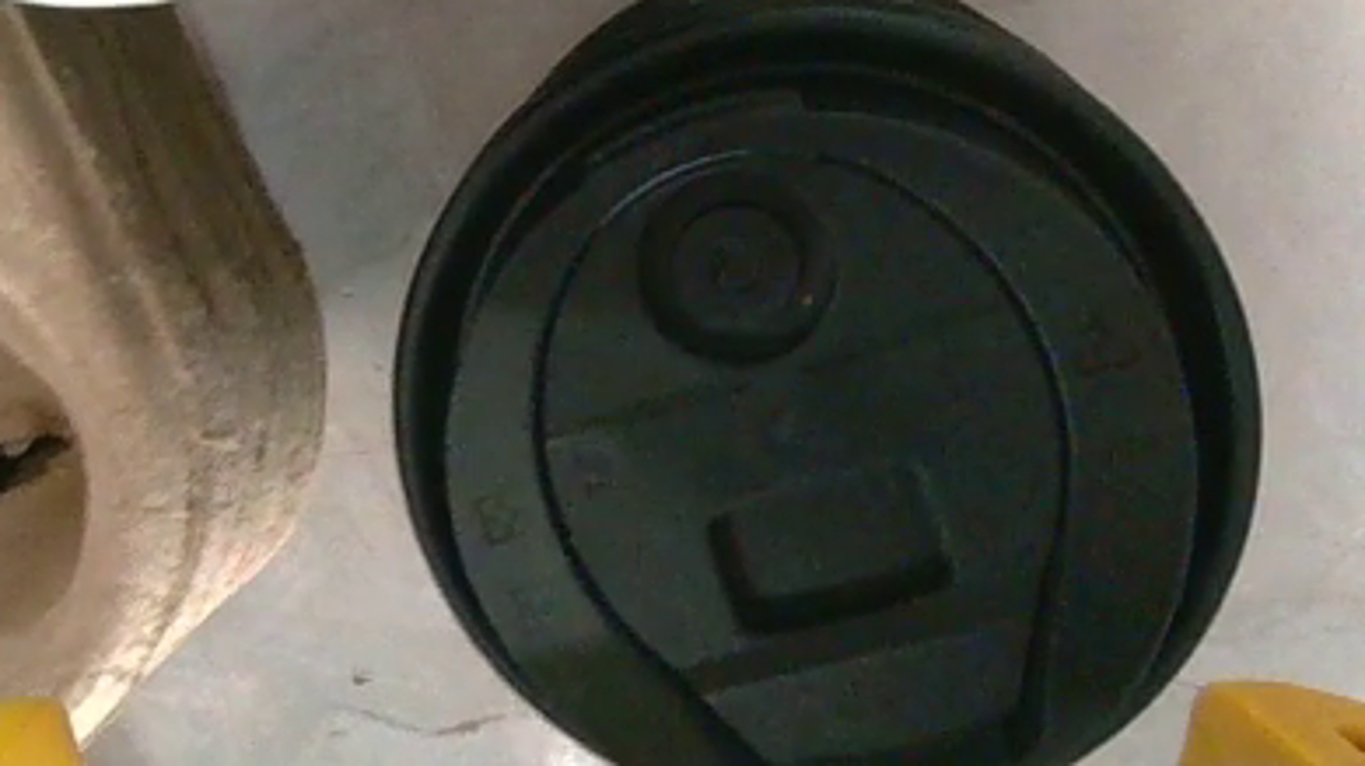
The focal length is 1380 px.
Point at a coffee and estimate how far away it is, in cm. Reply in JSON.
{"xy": [820, 442], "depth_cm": 13.0}
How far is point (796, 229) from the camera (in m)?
0.127
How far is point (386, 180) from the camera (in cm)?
21.7
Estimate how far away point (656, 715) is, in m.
0.137
